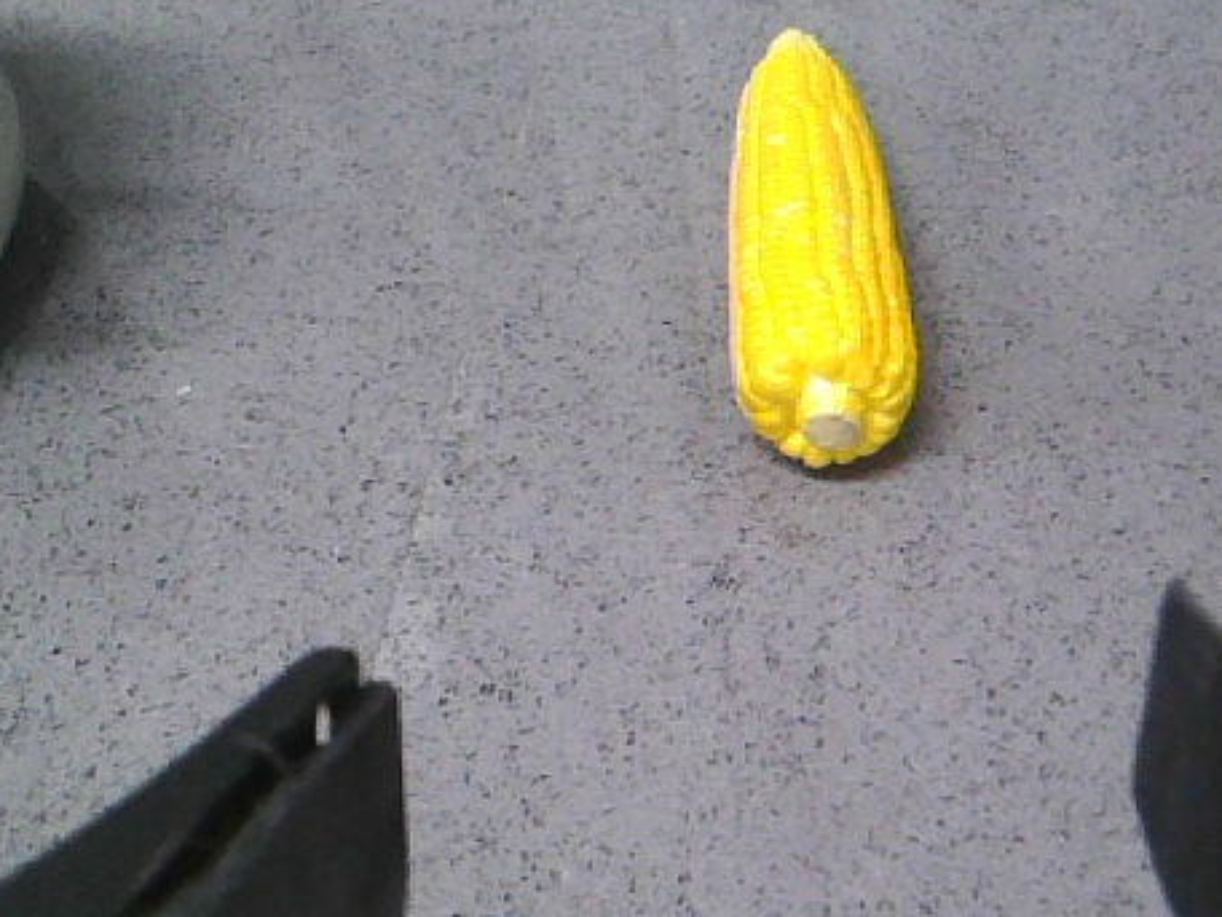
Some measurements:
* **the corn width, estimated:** 4.7 centimetres
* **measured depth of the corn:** 35.5 centimetres
